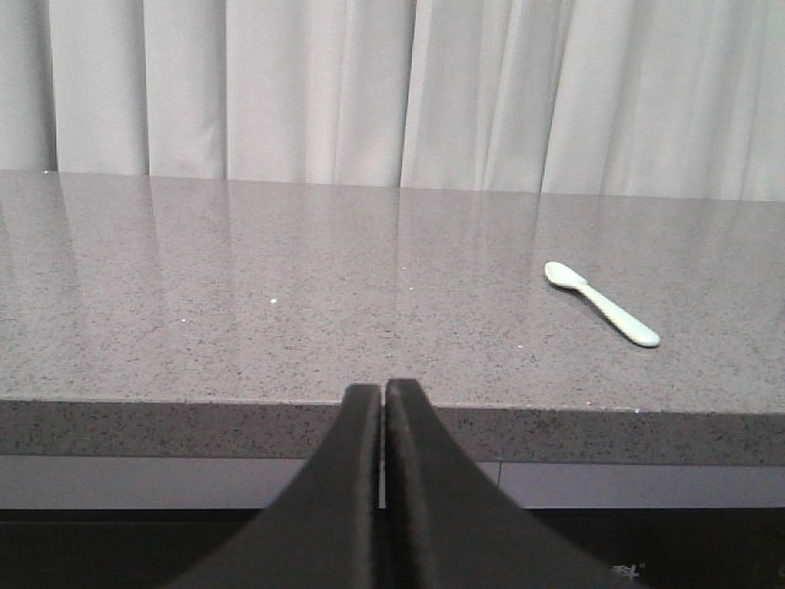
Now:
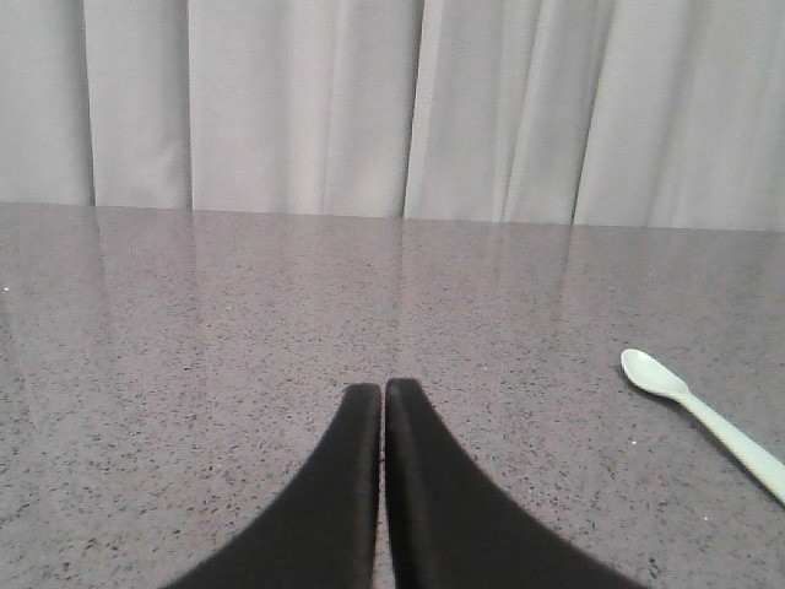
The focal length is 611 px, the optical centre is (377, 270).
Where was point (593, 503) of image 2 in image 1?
[503, 334]
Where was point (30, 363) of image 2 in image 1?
[133, 266]
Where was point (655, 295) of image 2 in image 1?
[590, 237]
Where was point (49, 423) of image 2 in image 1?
[156, 294]
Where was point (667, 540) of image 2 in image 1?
[545, 349]
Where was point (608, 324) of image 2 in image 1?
[546, 253]
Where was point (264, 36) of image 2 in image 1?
[286, 38]
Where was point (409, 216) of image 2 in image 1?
[404, 185]
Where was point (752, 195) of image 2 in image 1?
[691, 168]
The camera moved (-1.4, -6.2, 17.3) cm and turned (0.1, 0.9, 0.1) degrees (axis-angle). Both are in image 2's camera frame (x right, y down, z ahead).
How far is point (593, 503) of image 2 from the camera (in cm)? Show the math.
In image 1: (503, 334)
Lens distortion: small
Corrected for the turn = (503, 334) rotated by (-0.1, -0.9, -0.1) degrees = (493, 335)
Shift in y = 335 − 503 = -168 px
Pixels from centre = 335 − 270 = 65 px
Depth = (focal length × move down − pixels from centre × move ahead) ÷ shift = (611 × (-6.2) − 65 × 17.3) ÷ (-168) = (-3788.2 − 1124.5) ÷ (-168) = -4912.7 ÷ (-168) = 29.2 cm
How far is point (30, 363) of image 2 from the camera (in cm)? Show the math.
In image 1: (133, 266)
Lens distortion: small
Corrected for the turn = (133, 266) rotated by (-0.1, -0.9, -0.1) degrees = (122, 267)
Shift in y = 267 − 363 = -96 px
Pixels from centre = 267 − 270 = -3 px
Depth = (focal length × move down − pixels from centre × move ahead) ÷ shift = (611 × (-6.2) − (-3) × 17.3) ÷ (-96) = (-3788.2 − (-51.9)) ÷ (-96) = -3736.3 ÷ (-96) = 38.9 cm
